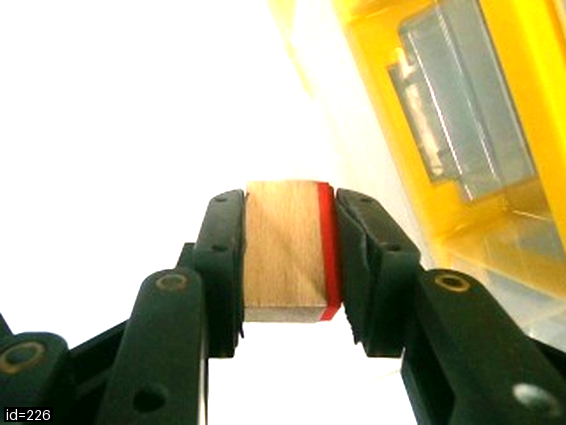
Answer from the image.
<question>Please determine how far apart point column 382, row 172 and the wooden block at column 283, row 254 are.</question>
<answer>I'd say 13 cm.</answer>
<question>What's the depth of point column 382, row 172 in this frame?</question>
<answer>20 cm from the camera.</answer>
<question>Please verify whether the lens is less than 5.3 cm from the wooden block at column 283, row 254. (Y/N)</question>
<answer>N</answer>
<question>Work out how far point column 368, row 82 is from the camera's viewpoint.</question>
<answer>18 cm from the camera.</answer>
